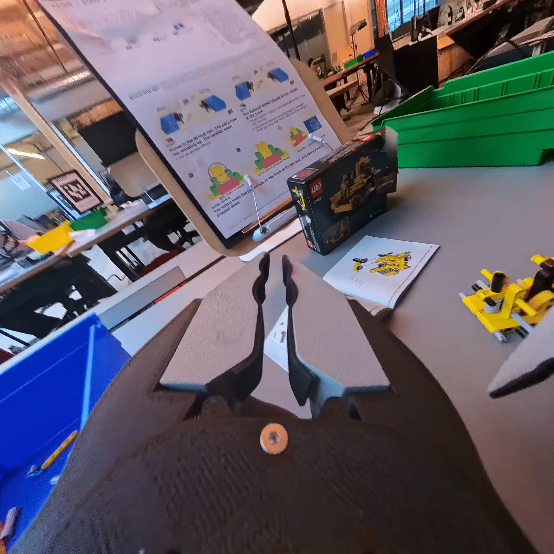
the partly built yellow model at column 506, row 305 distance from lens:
18.9 centimeters
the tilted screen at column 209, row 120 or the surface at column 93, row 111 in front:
The tilted screen at column 209, row 120
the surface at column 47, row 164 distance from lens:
491.0 centimeters
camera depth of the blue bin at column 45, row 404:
27.3 centimeters
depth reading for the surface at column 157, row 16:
37.3 centimeters
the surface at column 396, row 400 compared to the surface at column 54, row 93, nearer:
The surface at column 396, row 400
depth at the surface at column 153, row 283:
53.8 centimeters
